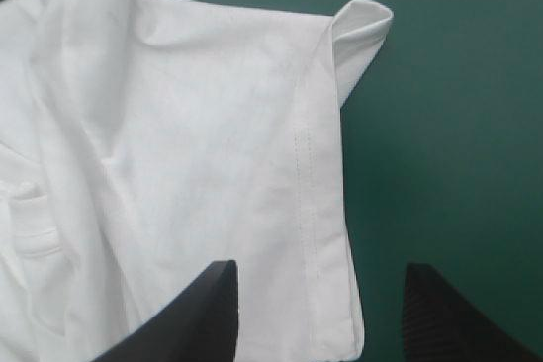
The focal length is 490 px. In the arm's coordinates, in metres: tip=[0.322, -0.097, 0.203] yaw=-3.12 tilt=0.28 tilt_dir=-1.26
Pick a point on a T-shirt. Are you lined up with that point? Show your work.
T-shirt: pixel (170, 127)
Where the gripper would land: (336, 214)
Error right in the image ≈ -0.082 m
Error up in the image ≈ 0.039 m
Image right, in the arm's axes = (cos(yaw), sin(yaw)) = (cos(-3.12), sin(-3.12)) = (-1.000, -0.022)
Image up, in the arm's axes = (-sin(yaw), cos(yaw)) = (0.022, -1.000)
Move = error right * image right + error up * image up = -0.082 * (-1.000, -0.022) + 0.039 * (0.022, -1.000) = (0.083, -0.037) m
New position = tip + move = (0.322, -0.097) + (0.083, -0.037) = (0.405, -0.134) m
Length of the move = sqrt(0.083^2 + (-0.037)^2) = 0.091 m
Lined up (within 0.02 m)? 0.091 >= 0.02, so no
